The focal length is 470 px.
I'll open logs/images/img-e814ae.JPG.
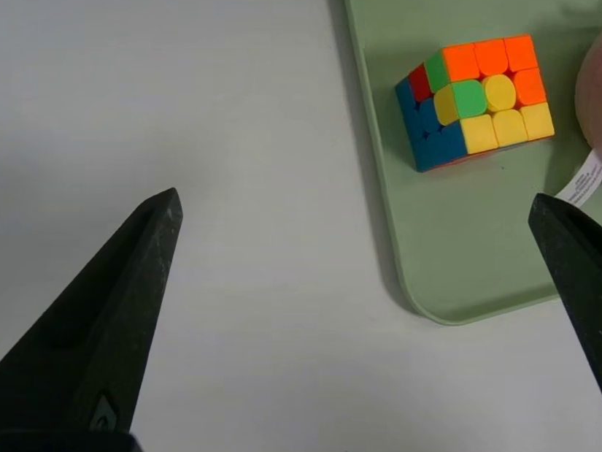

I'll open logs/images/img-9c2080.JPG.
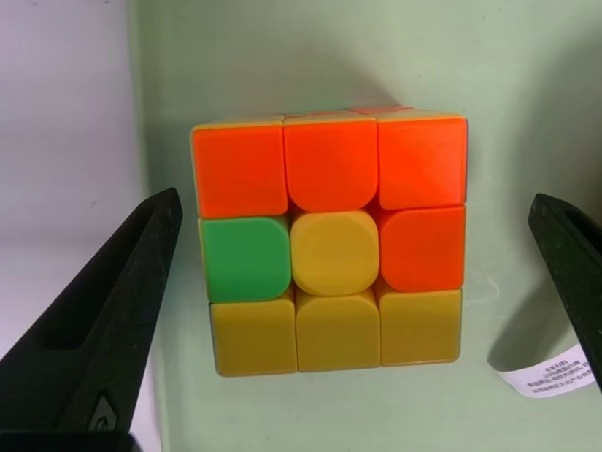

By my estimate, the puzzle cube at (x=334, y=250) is 10 cm from the camera.
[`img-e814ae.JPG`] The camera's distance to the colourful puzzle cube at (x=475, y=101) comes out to 23 cm.
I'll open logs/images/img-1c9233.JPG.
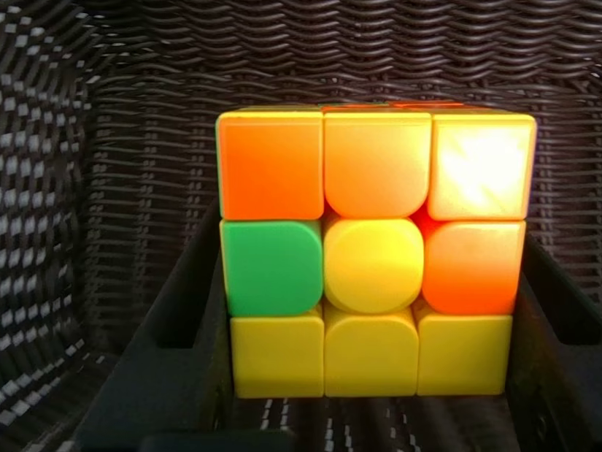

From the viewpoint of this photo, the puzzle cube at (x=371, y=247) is 9 cm away.
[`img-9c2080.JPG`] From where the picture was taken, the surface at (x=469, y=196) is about 15 cm away.
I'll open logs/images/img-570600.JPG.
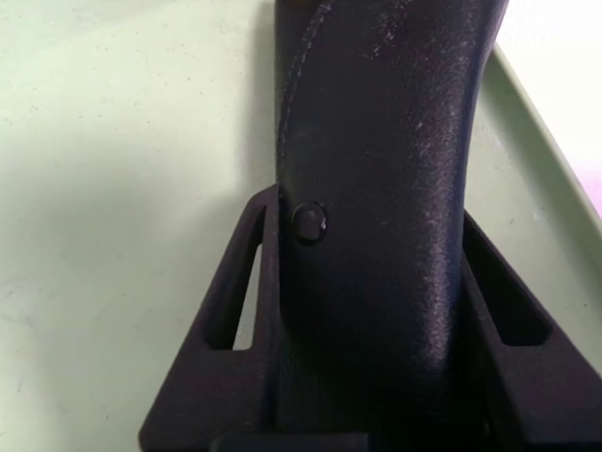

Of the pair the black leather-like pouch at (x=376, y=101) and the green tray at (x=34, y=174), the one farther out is the green tray.
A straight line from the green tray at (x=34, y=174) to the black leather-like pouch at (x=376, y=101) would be 11 cm long.
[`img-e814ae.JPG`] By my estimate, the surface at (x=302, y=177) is 27 cm from the camera.
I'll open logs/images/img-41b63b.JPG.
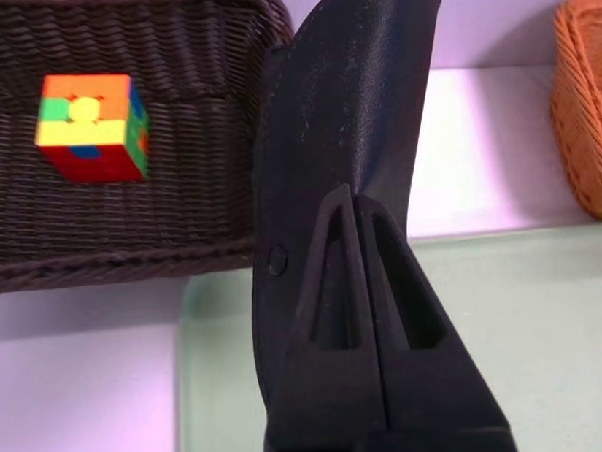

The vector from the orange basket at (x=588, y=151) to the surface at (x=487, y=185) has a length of 8 cm.
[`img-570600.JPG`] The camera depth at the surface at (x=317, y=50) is 13 cm.
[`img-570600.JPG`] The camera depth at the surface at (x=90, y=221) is 15 cm.
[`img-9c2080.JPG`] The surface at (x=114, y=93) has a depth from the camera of 15 cm.
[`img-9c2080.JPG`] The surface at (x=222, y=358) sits 11 cm from the camera.
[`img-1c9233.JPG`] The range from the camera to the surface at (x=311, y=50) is 19 cm.
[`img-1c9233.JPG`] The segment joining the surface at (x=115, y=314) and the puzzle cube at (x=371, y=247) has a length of 14 cm.
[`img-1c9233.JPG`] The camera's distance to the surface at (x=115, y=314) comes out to 20 cm.
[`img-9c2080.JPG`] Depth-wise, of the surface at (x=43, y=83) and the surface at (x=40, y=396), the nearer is the surface at (x=40, y=396).
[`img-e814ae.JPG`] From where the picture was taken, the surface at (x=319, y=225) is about 27 cm away.
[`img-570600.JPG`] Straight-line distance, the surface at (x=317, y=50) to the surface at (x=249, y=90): 4 cm.
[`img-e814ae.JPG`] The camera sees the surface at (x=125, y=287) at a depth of 9 cm.
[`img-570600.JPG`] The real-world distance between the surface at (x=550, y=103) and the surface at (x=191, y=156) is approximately 12 cm.
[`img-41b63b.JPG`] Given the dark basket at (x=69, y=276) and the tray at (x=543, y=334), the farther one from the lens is the tray.
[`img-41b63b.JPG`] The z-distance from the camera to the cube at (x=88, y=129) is 31 cm.
